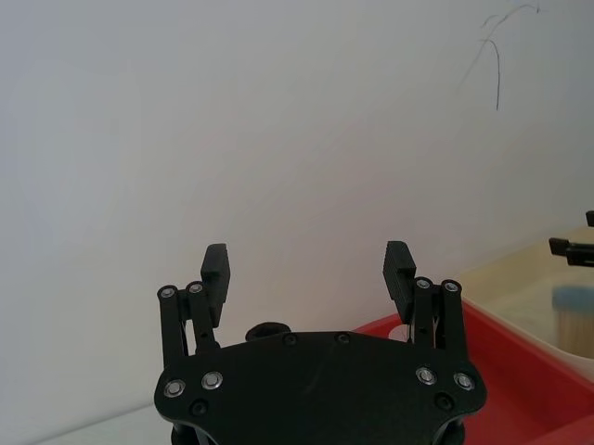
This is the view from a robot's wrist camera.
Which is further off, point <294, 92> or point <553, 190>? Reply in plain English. Point <553, 190> is the more distant one.
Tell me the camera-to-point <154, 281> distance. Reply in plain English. About 470 mm from the camera.
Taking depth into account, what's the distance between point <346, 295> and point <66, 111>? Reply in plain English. Close to 438 mm.
